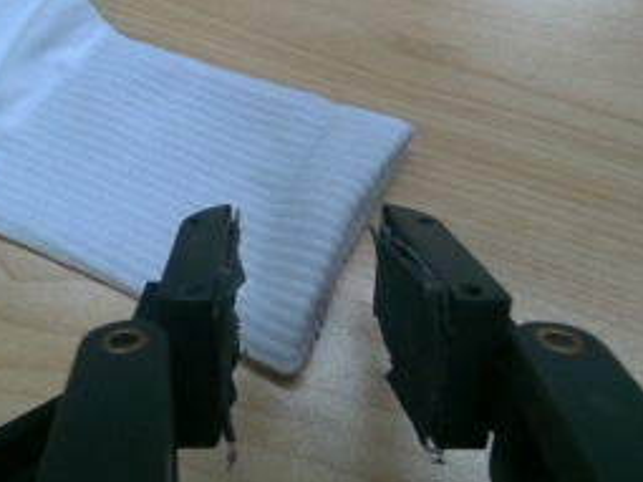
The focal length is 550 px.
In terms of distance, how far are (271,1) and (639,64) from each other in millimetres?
111

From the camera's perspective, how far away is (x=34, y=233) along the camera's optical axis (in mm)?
143

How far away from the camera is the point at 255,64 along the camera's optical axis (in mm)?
166

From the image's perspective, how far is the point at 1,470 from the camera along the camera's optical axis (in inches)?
2.30

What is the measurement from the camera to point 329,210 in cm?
13.7

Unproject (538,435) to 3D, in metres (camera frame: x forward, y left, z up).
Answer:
(0.065, -0.024, -0.022)

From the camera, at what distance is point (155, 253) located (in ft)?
0.462

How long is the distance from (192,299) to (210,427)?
1.9cm

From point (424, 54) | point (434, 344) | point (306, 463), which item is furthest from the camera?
point (424, 54)

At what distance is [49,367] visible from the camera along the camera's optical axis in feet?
0.426

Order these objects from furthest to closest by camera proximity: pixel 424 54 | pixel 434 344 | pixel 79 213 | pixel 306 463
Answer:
pixel 424 54 > pixel 79 213 > pixel 306 463 > pixel 434 344

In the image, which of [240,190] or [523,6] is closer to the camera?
[240,190]

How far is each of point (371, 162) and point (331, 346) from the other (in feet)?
0.156

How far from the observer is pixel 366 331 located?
135 mm

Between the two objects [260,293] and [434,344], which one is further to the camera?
[260,293]

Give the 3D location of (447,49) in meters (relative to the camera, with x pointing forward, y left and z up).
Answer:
(0.168, -0.037, 0.058)

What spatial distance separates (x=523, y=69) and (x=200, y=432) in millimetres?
139

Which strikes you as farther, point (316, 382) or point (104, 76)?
point (104, 76)

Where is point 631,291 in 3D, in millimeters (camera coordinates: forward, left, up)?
(139, -73, -12)

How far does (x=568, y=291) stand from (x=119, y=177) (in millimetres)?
120

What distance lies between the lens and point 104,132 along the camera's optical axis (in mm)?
157

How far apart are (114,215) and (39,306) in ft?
0.101

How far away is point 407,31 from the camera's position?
0.171m
